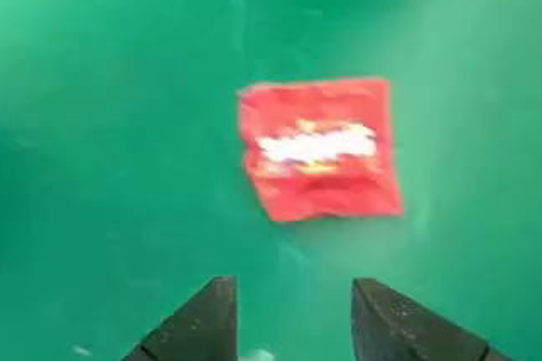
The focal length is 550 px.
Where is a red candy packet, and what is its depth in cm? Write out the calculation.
Location: (314, 123)
Edge pixels: (245, 155), (390, 144)
Span in pixels = √((390 - 245)² + (155 - 144)²) = 145 px
Physical span ≈ 7.8 cm
Distance from the camera = focal length × physical span / span in pixels = 550 × 7.8 / 145 = 29.6 cm
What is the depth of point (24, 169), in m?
0.302
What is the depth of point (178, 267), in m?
0.294
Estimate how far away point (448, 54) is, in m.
0.296
